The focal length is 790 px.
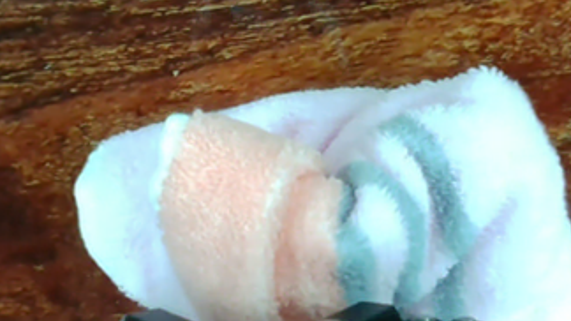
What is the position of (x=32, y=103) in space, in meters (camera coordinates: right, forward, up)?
(-0.089, 0.279, 0.020)

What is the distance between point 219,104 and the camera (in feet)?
0.914

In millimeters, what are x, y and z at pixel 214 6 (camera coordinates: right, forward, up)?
(-25, 271, 53)

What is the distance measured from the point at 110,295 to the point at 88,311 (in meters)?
0.010

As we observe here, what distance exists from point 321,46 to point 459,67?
0.048 meters

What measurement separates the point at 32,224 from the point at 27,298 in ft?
0.093

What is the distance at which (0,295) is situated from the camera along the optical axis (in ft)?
0.968

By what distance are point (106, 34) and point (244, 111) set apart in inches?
2.21

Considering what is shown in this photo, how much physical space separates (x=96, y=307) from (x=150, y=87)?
8.5 centimetres

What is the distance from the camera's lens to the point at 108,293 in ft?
0.966

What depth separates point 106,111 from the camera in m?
0.280

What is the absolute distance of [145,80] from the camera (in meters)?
0.277

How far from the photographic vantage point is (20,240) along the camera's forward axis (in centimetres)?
29.0

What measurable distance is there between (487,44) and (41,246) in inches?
6.86

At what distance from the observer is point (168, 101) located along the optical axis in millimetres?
278

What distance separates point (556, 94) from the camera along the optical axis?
27.7 cm

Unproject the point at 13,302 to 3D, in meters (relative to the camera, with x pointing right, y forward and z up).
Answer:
(-0.100, 0.296, -0.052)

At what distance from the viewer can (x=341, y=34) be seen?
0.273 meters
